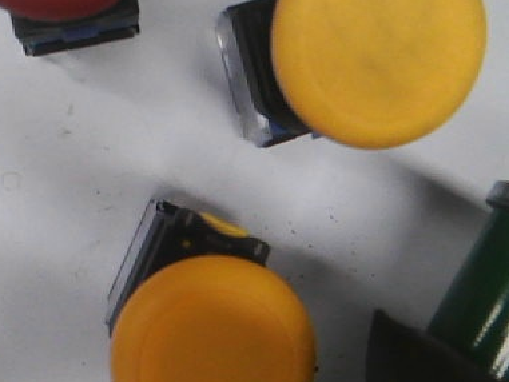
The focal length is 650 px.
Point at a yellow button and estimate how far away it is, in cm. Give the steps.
Position in the image: (378, 43)
Endpoints: (271, 39), (485, 39)
Size in pixels = 485 − 271 = 214 px
Physical size ≈ 3.8 cm
Distance from the camera = focal length × physical size / size in pixels = 650 × 3.8 / 214 = 11.5 cm
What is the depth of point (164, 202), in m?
0.173
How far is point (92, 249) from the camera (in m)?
0.189
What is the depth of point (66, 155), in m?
0.185
